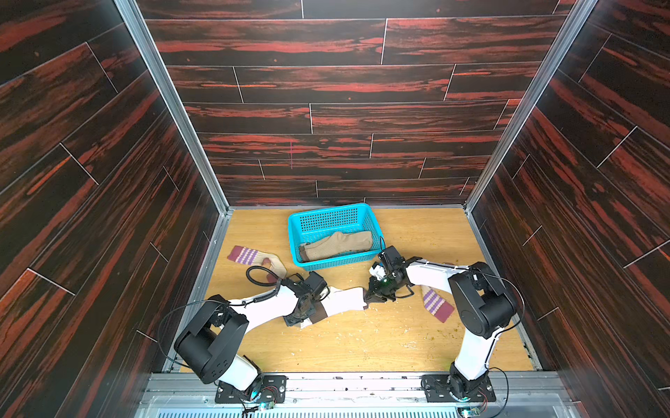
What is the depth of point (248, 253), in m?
1.062
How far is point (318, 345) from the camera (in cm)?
83.6
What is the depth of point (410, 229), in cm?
114.5
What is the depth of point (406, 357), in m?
0.816
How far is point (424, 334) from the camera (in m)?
0.859
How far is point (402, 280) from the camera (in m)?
0.740
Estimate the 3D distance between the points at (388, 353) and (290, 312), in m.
0.399
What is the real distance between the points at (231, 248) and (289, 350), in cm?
49.5
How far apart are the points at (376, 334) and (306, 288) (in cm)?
31.6
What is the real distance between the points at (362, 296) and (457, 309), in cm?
42.6
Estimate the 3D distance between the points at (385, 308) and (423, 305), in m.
0.135
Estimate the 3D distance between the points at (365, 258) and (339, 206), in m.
0.265
